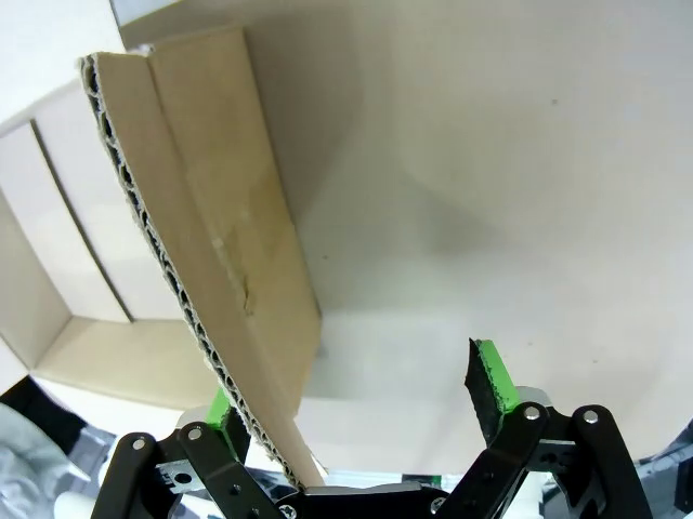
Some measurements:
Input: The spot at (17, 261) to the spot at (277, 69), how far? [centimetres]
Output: 36.8
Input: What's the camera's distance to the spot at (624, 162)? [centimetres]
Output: 20.6
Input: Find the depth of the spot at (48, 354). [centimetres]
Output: 36.8
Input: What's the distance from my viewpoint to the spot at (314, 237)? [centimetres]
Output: 28.7
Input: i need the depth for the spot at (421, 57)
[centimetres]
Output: 19.8
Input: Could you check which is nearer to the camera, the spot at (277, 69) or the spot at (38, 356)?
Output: spot at (277, 69)
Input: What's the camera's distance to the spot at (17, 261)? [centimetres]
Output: 33.4
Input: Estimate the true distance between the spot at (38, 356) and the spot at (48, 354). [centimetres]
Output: 1.4
